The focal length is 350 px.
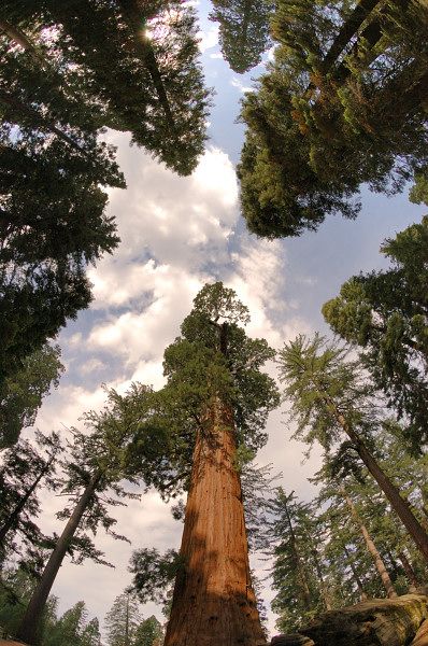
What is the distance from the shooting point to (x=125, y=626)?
3856 cm

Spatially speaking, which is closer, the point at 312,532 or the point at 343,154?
the point at 343,154

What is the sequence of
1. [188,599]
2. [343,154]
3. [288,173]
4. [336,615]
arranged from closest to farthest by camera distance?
[336,615]
[188,599]
[343,154]
[288,173]

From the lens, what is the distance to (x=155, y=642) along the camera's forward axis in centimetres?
2970

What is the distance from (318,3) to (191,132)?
13.7 ft

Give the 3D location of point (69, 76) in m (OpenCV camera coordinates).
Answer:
(-3.26, -5.53, 7.96)

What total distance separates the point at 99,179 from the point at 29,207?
217 cm

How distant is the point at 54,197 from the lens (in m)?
7.64

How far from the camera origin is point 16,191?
7.37m

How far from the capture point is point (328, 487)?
21.7 metres

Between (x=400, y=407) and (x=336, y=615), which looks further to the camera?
(x=400, y=407)

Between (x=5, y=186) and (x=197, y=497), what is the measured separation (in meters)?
7.48

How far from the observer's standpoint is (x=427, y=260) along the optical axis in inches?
441

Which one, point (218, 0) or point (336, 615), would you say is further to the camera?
point (218, 0)

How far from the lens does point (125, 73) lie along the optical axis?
7.96 meters

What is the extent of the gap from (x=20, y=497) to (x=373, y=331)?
15033 mm

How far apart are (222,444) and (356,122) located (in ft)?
23.7

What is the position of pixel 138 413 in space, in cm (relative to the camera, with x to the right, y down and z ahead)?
(-285, 342, 1330)

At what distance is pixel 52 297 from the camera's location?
8.51 m

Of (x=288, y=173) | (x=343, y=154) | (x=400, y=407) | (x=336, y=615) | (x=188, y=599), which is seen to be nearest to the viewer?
(x=336, y=615)

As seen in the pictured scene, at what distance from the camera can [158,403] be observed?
955 centimetres

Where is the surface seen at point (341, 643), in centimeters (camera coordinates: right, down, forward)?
(137, 344, 380)

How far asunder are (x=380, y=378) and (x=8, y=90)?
1311 centimetres
